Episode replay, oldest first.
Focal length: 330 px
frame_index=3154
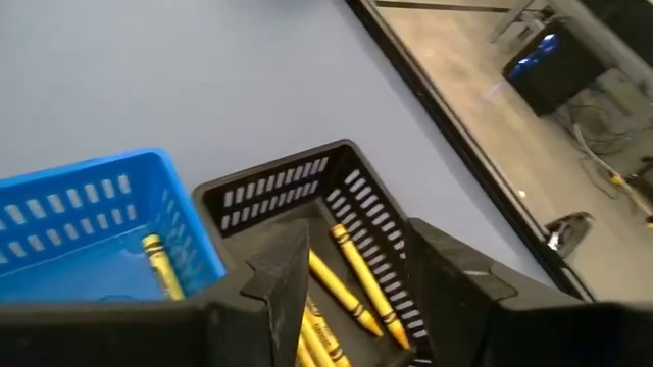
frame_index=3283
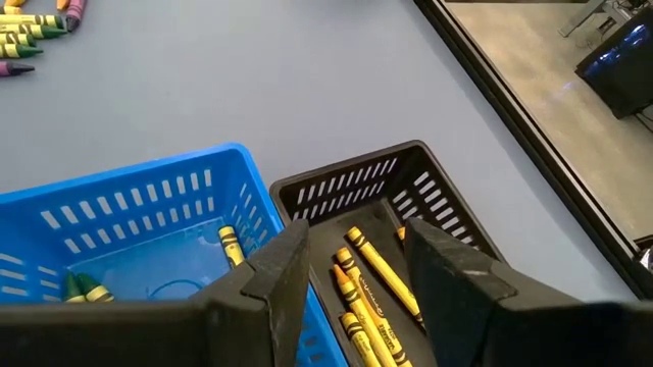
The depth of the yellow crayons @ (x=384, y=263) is 21.3 cm.
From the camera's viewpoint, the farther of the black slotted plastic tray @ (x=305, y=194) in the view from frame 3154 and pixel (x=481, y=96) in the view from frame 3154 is pixel (x=481, y=96) in the view from frame 3154.
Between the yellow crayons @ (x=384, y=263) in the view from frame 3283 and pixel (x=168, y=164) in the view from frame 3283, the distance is 13.9 cm.
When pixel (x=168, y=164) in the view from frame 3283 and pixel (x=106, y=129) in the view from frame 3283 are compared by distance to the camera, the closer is pixel (x=168, y=164) in the view from frame 3283.
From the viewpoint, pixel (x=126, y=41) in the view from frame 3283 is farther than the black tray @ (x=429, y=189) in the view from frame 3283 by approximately 4.0 cm.
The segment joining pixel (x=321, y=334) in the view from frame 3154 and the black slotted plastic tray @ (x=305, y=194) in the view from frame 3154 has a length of 9.0 cm.
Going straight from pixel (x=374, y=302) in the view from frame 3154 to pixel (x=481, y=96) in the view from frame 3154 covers 229.0 cm.
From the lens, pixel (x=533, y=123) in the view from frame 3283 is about 33.5 cm away.
